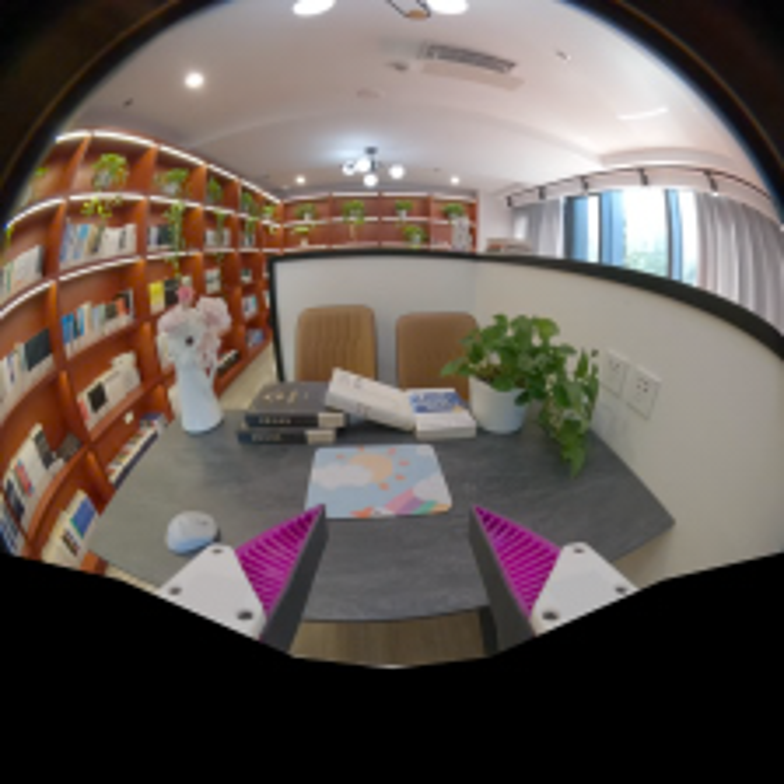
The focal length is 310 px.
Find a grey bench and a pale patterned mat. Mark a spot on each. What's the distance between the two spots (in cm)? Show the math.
Grey bench: pixel (211, 491), depth ≈ 50.2 cm
Pale patterned mat: pixel (379, 481), depth ≈ 56.0 cm
Gap in the image plane ≈ 33.3 cm
Depth gap = 56.0 - 50.2 = 5.8 cm
Distance = √(gap in the image plane² + depth gap²) = √(33.3² + 5.8²) = 33.8 cm
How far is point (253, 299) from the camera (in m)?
3.650
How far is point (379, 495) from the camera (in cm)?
52.8
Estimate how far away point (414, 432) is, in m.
0.719
